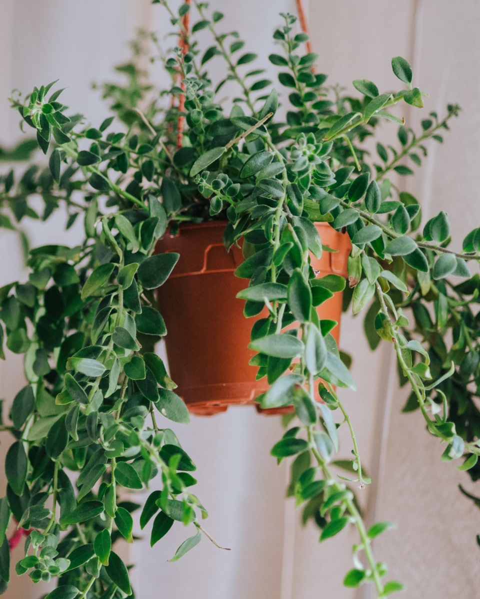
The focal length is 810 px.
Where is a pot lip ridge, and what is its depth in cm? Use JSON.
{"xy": [217, 224], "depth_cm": 60.6}
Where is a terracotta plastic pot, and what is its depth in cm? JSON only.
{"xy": [221, 316], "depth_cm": 60.0}
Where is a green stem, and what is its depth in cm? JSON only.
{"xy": [351, 431], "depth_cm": 47.6}
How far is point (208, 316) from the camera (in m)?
0.603
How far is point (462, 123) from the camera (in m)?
0.808
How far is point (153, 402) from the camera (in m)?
0.519
